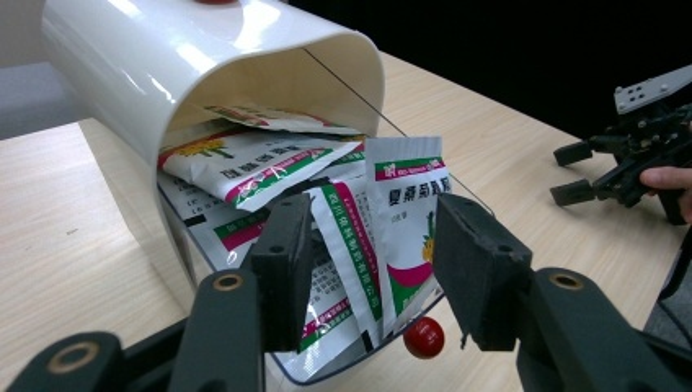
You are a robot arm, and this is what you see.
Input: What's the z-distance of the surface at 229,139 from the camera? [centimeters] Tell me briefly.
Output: Maybe 17.2 cm.
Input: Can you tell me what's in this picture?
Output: A white container lies on its side on a light wooden table with printed sachets spilling out of its opening, while black gripper jaws reach in from the foreground and another gripper is visible at the right.
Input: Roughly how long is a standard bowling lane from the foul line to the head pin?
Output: About 18 metres (60 feet)
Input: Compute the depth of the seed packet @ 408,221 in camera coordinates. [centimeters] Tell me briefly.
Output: 15.9 cm.
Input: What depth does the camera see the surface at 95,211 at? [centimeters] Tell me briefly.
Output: Close to 34.5 cm.
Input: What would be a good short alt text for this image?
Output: Robot gripper reaching for sachets in a tipped container
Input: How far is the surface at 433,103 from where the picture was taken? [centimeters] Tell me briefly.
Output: Estimated at 59.1 cm.
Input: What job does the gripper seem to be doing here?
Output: It seems to be picking up a sachet from the open container.
